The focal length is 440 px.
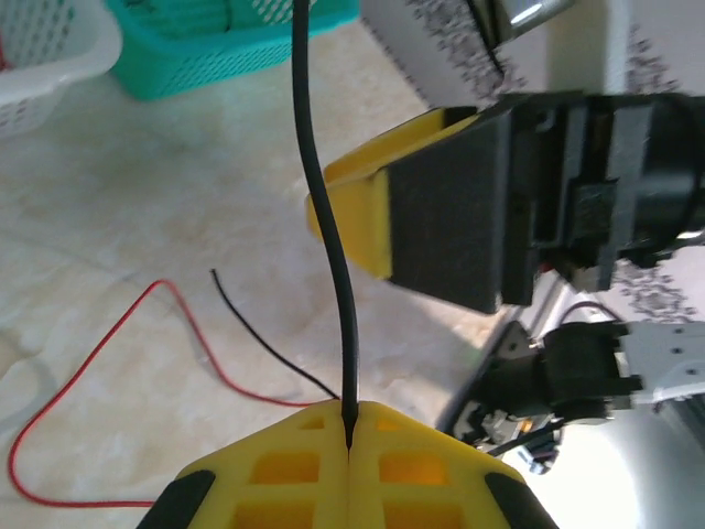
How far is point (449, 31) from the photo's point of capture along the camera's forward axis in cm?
63.6

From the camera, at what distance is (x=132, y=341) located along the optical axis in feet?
1.019

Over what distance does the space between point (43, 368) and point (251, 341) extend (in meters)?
0.144

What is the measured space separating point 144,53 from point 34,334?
0.661ft

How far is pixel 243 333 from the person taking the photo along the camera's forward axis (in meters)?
0.359

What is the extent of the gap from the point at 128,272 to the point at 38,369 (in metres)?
0.087

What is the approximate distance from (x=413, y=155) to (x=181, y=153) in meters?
0.325

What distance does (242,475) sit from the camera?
6.4cm

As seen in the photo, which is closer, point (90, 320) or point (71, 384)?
point (71, 384)

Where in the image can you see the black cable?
(318,187)

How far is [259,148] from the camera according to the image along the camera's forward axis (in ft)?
1.445

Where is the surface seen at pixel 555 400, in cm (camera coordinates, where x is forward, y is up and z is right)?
(39.4, -12.1, 19.3)

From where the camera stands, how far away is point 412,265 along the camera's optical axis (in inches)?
5.14

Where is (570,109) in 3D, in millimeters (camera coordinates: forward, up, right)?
(117, 43, 61)

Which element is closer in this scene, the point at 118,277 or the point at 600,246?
the point at 600,246

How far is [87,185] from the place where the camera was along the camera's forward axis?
1.095 feet

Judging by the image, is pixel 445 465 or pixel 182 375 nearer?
pixel 445 465

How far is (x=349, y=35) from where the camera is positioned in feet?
1.986
